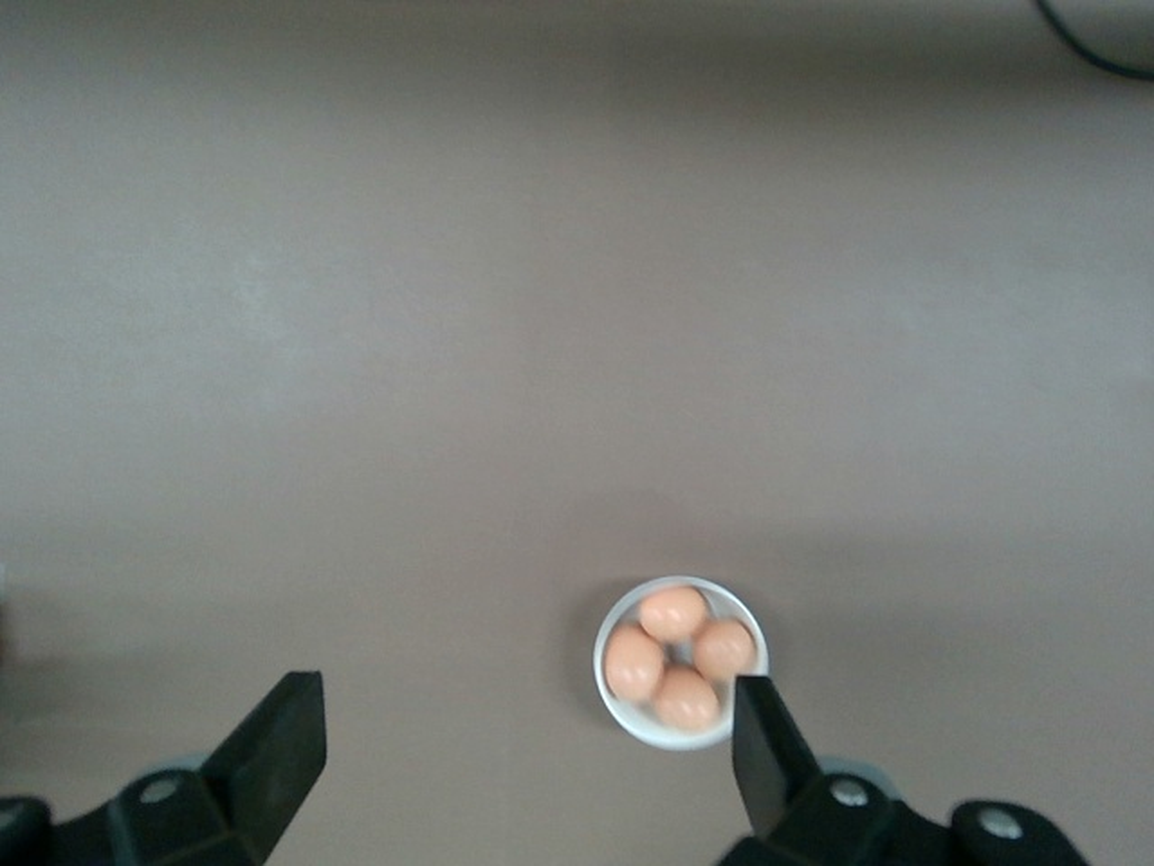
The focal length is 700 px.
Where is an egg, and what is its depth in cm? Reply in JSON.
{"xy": [675, 612], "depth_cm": 47.9}
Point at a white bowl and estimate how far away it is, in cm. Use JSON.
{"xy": [635, 717], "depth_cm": 48.8}
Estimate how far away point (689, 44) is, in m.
0.51
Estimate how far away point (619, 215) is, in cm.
51.2
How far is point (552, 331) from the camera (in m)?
0.52
